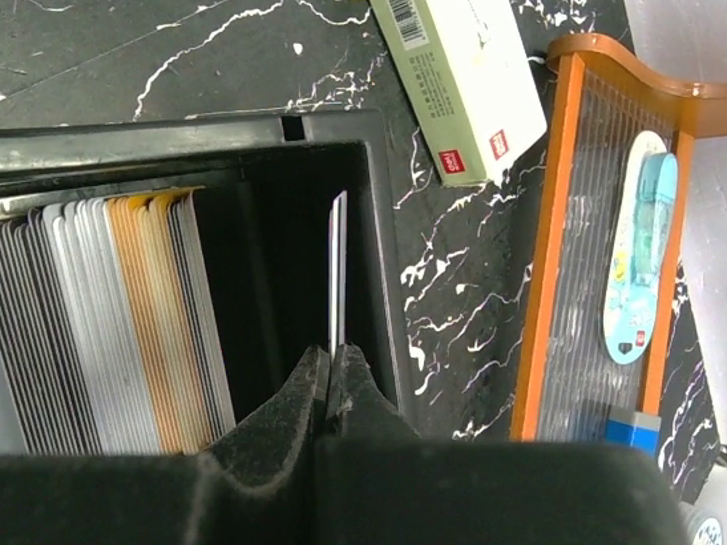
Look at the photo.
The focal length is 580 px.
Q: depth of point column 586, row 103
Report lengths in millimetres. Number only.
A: 367
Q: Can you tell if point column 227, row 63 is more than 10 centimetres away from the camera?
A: Yes.
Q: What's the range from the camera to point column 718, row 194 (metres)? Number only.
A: 0.475
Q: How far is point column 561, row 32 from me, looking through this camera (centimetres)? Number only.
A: 37.7
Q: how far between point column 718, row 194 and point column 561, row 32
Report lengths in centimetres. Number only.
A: 21.3
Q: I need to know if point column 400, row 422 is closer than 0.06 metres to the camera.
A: No.
